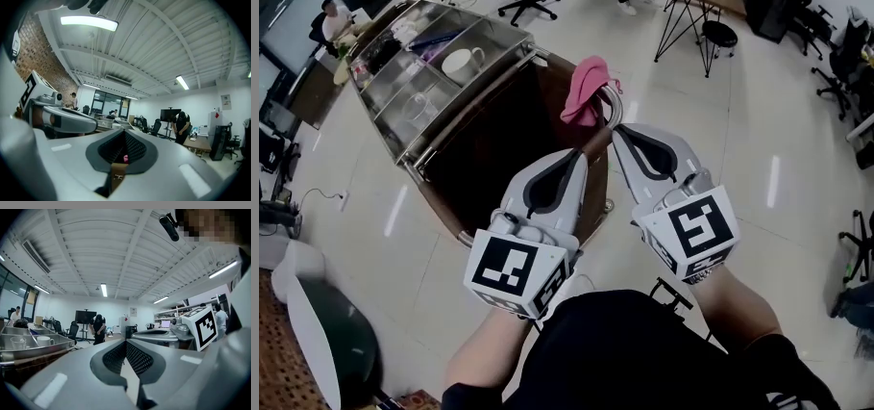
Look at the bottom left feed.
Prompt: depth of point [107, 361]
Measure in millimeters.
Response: About 62 mm.

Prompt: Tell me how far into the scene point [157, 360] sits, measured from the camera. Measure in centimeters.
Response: That's 5.0 cm.

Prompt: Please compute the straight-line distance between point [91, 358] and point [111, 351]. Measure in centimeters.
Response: Roughly 2.7 cm.

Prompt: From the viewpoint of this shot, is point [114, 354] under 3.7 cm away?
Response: No.

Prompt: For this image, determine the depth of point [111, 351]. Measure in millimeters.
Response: The camera is 71 mm from point [111, 351].

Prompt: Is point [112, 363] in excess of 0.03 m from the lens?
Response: Yes.

